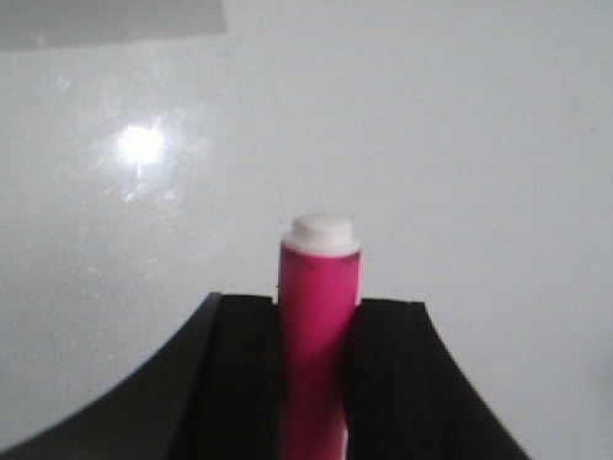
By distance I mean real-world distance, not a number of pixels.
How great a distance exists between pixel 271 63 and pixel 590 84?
0.592 feet

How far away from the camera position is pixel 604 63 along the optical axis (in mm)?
345

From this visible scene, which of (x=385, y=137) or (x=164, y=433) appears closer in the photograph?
(x=164, y=433)

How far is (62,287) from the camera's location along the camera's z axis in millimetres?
265

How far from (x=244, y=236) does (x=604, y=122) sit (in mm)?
210

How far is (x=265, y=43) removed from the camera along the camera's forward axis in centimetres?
31.9

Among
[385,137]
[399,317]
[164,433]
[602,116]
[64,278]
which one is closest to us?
[164,433]

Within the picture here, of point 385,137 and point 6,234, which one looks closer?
point 6,234

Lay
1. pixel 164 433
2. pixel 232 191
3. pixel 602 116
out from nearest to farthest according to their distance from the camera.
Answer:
pixel 164 433 < pixel 232 191 < pixel 602 116

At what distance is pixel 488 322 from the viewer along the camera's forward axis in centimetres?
28.5

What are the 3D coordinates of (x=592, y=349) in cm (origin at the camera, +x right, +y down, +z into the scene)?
(13.5, 5.6, 28.7)

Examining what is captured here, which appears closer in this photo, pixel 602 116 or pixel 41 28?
pixel 41 28

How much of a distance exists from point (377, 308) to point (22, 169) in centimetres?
22.5

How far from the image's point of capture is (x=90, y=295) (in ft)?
0.870

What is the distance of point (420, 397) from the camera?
0.088 metres

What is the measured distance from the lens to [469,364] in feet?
0.911

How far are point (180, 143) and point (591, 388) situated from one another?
0.738ft

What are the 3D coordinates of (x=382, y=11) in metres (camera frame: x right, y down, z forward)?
(0.043, -0.123, 0.336)

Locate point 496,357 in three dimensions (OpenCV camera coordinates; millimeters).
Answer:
(88, 59, 280)

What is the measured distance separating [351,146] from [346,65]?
0.159ft

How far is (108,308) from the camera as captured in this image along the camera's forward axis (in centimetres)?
26.4

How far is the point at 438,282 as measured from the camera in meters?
0.289

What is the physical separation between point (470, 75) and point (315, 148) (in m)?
0.100
